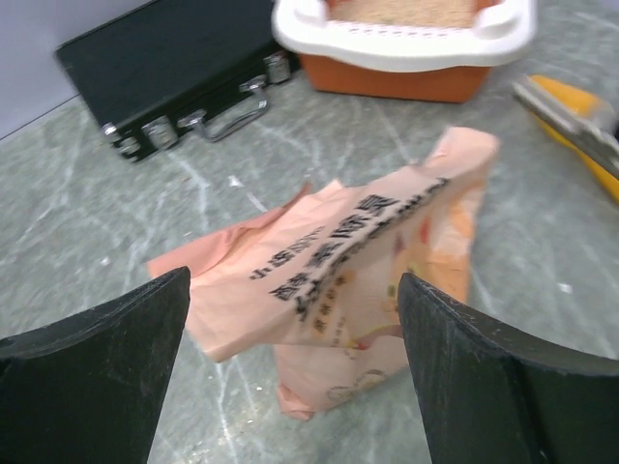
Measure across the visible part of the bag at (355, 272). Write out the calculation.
Real size ≈ 16.2 cm
Opposite edges: (316, 191), (402, 368)
Size in pixels = √((402 - 316)² + (368 - 191)²) = 197 px
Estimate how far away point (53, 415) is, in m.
0.071
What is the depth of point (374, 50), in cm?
40.1
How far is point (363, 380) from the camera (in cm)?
28.9
